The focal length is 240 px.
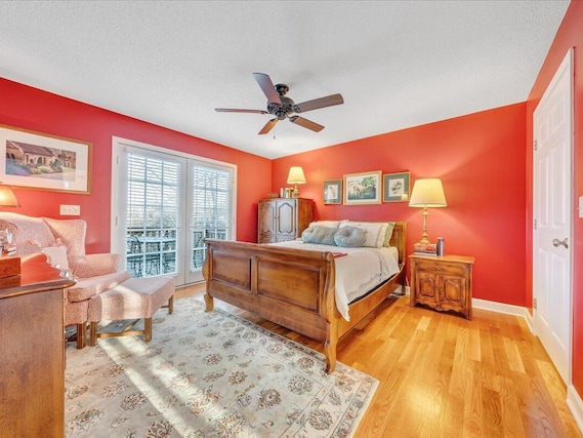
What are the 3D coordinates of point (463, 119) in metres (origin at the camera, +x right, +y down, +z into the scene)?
(2.29, -1.32, 3.18)

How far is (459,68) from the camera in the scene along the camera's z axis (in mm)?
2224

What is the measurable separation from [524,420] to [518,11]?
2.58 metres

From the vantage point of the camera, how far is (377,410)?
146 cm

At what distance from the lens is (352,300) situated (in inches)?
88.4

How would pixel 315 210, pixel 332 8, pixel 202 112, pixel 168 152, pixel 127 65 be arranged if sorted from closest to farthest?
1. pixel 332 8
2. pixel 127 65
3. pixel 202 112
4. pixel 168 152
5. pixel 315 210

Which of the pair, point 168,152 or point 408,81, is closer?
point 408,81

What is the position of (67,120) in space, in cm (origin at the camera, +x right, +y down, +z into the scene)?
(-265, -116, 292)

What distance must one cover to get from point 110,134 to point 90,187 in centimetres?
74

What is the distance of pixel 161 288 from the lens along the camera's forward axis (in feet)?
8.04

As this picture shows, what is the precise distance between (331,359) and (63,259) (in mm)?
2703

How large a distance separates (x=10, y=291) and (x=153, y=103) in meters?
2.93

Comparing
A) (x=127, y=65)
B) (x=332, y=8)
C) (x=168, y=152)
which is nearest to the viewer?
(x=332, y=8)

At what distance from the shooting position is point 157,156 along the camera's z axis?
12.3 feet

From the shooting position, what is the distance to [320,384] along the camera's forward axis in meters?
1.69

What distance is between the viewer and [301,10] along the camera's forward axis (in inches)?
64.6

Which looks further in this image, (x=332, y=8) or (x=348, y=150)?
(x=348, y=150)

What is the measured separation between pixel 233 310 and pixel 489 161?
12.1 ft

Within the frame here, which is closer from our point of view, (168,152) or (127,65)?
(127,65)

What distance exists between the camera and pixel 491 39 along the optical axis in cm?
187

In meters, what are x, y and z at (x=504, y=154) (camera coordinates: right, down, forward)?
(2.58, -0.78, 2.89)

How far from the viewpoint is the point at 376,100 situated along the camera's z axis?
2.82 meters

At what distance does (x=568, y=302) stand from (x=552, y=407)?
0.67 meters
